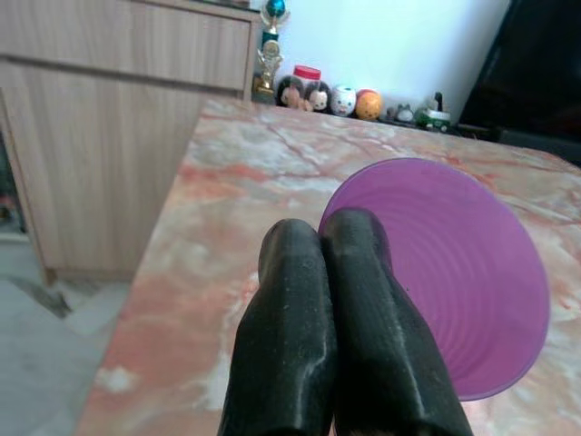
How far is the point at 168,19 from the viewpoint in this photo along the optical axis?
0.789 metres

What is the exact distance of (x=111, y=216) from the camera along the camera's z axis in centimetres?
105.8

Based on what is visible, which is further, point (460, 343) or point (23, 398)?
point (23, 398)

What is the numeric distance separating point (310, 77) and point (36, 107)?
2.652ft

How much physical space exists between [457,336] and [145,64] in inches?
35.48

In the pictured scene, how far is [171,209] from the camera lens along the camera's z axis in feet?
1.273

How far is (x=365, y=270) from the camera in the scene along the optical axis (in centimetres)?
7.2

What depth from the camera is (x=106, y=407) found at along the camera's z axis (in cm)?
20.7

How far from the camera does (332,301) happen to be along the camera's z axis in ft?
0.231

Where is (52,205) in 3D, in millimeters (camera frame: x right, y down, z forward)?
(-674, -37, 1029)

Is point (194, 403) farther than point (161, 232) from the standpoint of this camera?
No

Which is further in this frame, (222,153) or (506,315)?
(222,153)

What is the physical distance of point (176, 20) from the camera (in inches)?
31.14

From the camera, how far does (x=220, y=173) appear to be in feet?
1.566

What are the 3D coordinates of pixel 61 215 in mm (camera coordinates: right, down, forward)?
(-660, -10, 1047)

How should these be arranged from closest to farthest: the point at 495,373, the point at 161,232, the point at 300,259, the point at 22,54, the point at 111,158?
the point at 300,259 → the point at 495,373 → the point at 161,232 → the point at 22,54 → the point at 111,158

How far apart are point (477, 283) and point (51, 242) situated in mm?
1248

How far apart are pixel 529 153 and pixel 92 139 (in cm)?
108.1

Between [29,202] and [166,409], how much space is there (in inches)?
41.37

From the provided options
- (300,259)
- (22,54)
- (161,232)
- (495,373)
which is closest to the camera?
(300,259)

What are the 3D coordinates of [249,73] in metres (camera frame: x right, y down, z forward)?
(-0.103, -0.342, 0.864)

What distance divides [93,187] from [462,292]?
106.5cm

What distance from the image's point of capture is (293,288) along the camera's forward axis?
6.8 cm
